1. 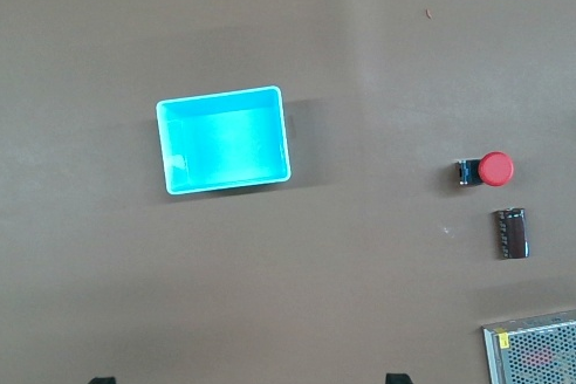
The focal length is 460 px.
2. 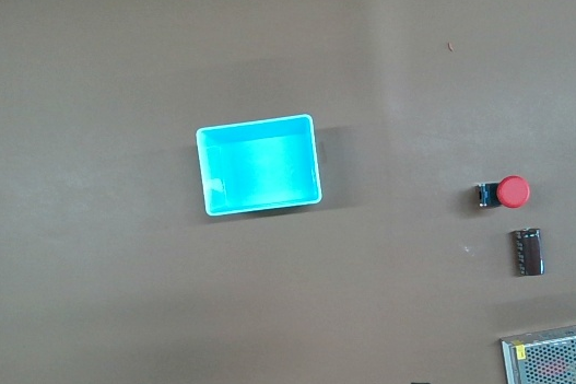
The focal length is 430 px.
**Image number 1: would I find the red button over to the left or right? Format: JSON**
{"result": "right"}

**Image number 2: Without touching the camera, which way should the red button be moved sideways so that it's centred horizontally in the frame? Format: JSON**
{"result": "left"}

